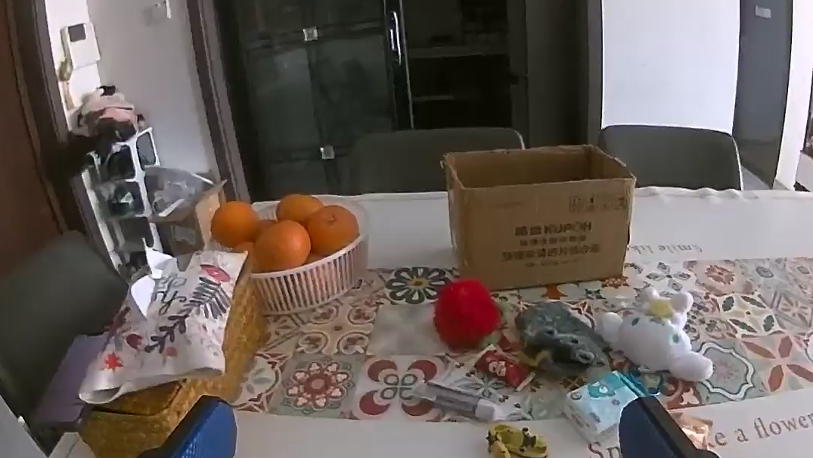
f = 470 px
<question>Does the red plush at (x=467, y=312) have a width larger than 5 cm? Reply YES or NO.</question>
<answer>YES</answer>
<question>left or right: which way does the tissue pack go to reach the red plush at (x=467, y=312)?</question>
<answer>left</answer>
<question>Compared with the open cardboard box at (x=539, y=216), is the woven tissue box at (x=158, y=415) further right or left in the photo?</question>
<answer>left</answer>
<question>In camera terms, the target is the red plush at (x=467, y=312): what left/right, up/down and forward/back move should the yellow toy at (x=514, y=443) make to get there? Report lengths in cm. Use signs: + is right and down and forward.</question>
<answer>-3.4, -10.9, 11.4</answer>
